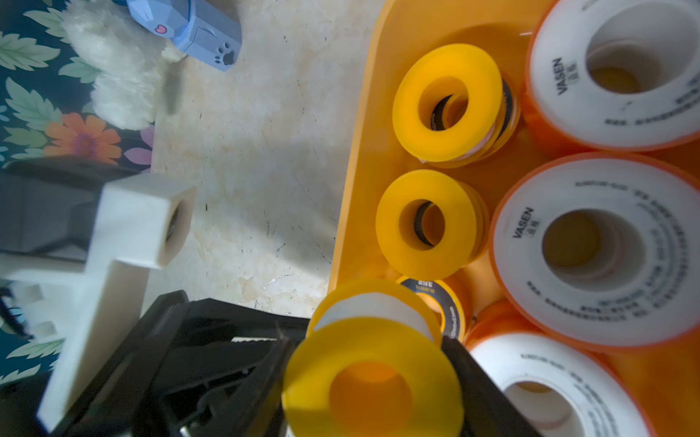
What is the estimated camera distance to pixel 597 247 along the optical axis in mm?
129

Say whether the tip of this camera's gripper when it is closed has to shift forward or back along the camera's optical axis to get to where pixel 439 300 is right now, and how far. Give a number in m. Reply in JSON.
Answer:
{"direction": "forward", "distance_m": 0.052}

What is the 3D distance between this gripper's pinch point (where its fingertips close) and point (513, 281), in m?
0.07

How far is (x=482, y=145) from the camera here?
0.13 m

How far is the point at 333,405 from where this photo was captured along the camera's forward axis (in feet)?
0.24

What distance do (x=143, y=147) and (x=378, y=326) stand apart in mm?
587

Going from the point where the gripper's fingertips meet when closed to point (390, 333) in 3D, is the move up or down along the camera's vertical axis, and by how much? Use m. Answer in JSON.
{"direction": "up", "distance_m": 0.019}

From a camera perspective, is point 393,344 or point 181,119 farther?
point 181,119

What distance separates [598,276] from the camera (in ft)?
0.36

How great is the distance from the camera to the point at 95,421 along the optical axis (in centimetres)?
8.5

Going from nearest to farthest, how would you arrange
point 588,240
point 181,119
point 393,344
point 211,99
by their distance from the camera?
point 393,344, point 588,240, point 211,99, point 181,119

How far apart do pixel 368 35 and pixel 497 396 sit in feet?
0.78

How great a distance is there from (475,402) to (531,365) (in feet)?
0.17

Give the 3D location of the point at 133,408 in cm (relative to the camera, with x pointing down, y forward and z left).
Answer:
(6.4, 8.7, 7.9)

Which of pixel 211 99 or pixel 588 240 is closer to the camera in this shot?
pixel 588 240

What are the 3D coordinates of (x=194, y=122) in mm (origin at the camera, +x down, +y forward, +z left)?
(-125, 358, 240)

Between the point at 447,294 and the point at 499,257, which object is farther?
the point at 447,294

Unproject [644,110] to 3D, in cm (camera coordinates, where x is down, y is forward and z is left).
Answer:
(-3.5, 8.9, -10.4)

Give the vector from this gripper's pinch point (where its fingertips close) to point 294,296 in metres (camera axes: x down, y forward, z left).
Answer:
(0.029, 0.155, 0.066)

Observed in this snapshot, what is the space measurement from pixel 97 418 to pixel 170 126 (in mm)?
428

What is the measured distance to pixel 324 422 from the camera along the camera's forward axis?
72 mm

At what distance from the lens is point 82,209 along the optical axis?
0.286 ft

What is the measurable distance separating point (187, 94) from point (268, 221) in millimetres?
254

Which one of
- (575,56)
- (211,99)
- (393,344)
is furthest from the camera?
(211,99)

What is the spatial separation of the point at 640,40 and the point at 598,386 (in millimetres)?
130

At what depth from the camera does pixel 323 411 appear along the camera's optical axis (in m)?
0.07

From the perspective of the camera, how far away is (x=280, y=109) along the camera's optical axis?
26.3 cm
